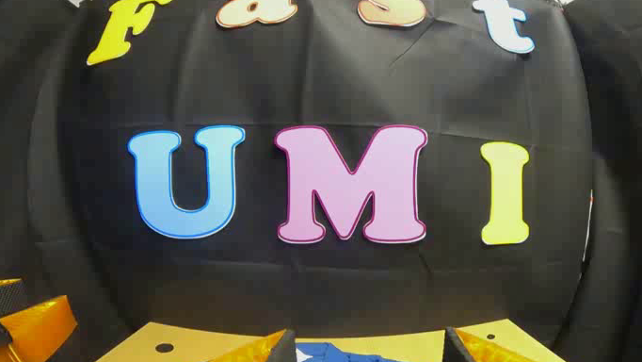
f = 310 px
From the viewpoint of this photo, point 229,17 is 0.761 m away.
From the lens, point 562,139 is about 0.727 m away.
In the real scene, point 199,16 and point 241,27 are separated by 0.167 m, point to point.
